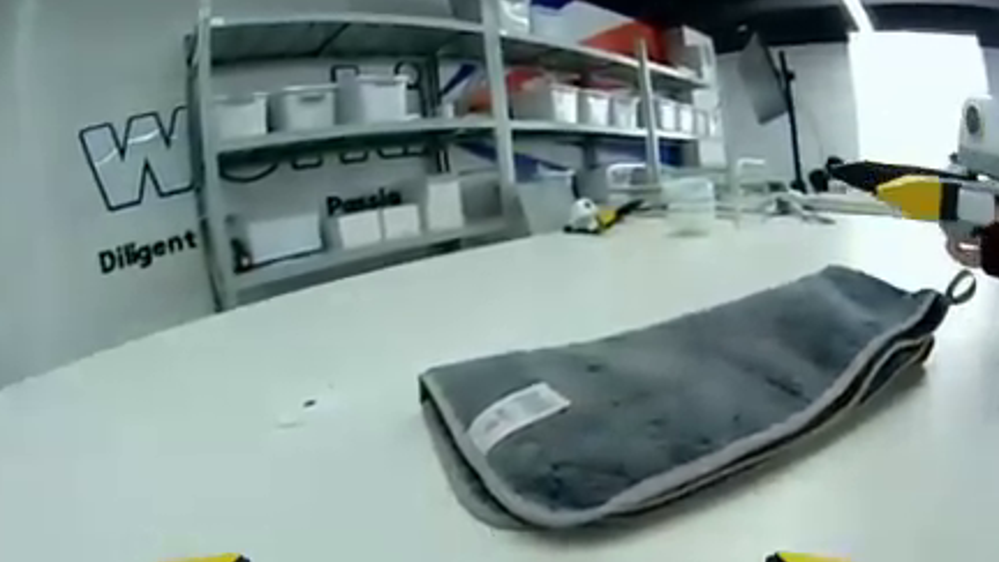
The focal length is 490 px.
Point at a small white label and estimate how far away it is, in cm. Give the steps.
Location: (537, 401)
Edge pixels: (469, 438), (556, 391)
Size in pixels = sqrt((556 - 469)**2 + (438 - 391)**2) = 99 px
Physical size ~ 5.1 cm
Distance = focal length * physical size / size in pixels = 490 * 5.1 / 99 = 25.2 cm
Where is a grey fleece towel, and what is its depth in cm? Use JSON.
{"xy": [595, 431], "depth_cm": 22.3}
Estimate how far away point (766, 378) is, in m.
0.236
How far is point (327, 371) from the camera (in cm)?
42.2
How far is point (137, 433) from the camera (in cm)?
32.2
